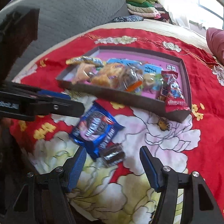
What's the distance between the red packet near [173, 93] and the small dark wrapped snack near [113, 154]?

Straight line: 0.129m.

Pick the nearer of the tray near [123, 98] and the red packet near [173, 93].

Pretty sure it's the red packet.

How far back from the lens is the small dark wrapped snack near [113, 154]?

The depth is 0.129m.

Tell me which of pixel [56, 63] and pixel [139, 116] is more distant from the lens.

Pixel [56, 63] is further.

